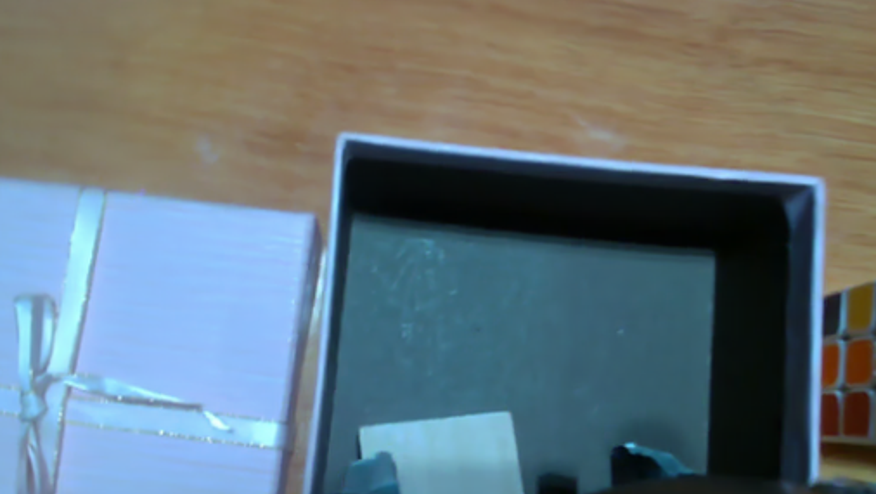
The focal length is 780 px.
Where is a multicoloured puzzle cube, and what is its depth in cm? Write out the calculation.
Position in the image: (864, 383)
Opposite edges: (864, 285), (864, 442)
Span in the image = 442 − 285 = 157 px
True span ≈ 5.4 cm
Depth = focal length × true span / span in the image = 780 × 5.4 / 157 = 26.8 cm
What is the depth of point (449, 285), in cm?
30.3
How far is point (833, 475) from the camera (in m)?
0.29
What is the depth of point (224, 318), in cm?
27.1
